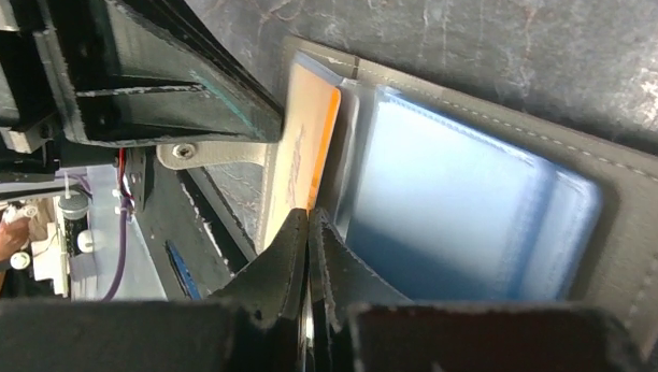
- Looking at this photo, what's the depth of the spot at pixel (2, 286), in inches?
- about 54.4 inches
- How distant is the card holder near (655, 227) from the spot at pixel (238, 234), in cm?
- about 21.3 centimetres
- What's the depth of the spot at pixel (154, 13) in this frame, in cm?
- about 16.4 centimetres
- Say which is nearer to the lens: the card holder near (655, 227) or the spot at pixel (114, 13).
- the card holder near (655, 227)
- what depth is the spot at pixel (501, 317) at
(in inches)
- about 1.3 inches
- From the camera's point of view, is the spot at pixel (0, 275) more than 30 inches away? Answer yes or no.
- yes
